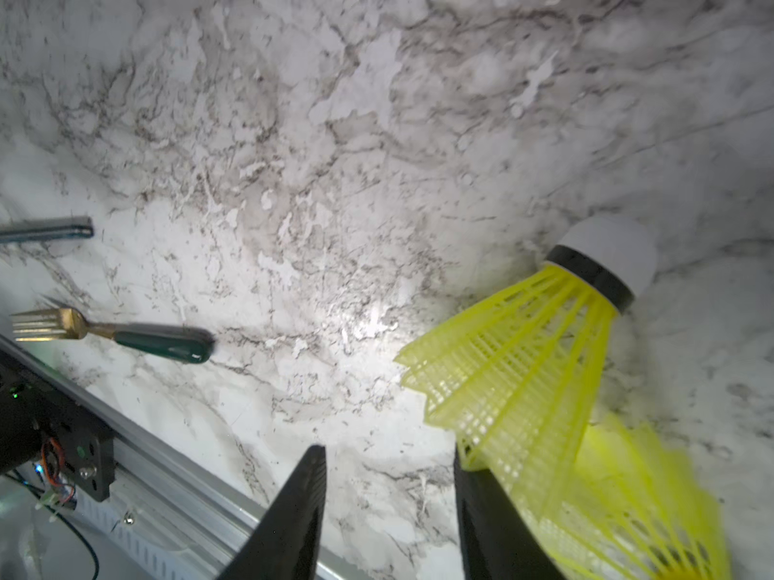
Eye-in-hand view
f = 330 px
Identify whether the fork at (62,323) is left or right of the gripper in the image. Answer: left
Which side would I find the shuttlecock at (636,522) on relative to my fingers, left or right? Answer: right
how far forward along the approach axis is the fork at (62,323) relative to the finger tips
I need it in centimetres. Digits only. Answer: 14.6
How far forward, along the gripper's axis, is the shuttlecock at (636,522) from the tips of the jaws? I need it in centimetres. Digits only. Answer: 0.9
Q: Based on the wrist camera image, which vertical direction must the end effector shift to point directly at the shuttlecock at (636,522)? Answer: down
